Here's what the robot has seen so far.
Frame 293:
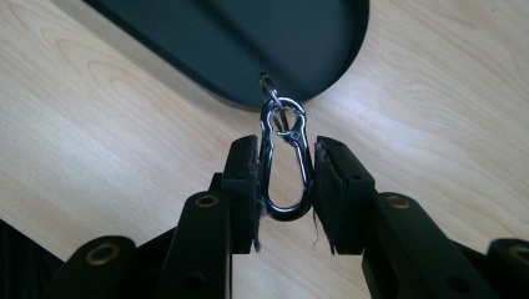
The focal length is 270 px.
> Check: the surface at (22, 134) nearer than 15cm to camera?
Nope.
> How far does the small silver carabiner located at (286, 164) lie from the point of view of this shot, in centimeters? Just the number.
23
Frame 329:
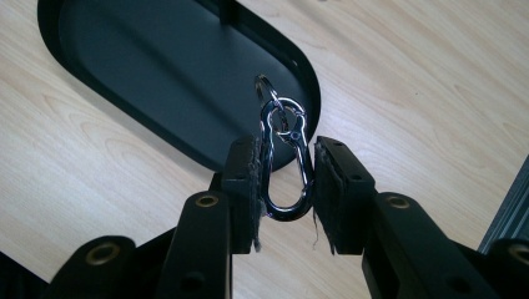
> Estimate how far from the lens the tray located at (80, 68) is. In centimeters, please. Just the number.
28
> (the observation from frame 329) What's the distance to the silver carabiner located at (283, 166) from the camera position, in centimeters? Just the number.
29
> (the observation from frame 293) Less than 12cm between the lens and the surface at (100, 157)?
Nope.
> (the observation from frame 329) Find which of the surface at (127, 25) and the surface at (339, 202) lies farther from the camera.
surface at (127, 25)
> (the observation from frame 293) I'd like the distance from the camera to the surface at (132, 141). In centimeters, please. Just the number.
22
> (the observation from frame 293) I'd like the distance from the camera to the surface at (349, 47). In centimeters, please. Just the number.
23
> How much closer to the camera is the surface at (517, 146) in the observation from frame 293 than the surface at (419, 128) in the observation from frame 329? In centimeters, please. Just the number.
7
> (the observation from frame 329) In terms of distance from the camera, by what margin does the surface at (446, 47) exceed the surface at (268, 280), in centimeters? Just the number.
5
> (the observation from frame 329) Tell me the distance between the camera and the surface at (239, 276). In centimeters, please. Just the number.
28
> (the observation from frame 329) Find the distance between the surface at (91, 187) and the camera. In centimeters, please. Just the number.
27
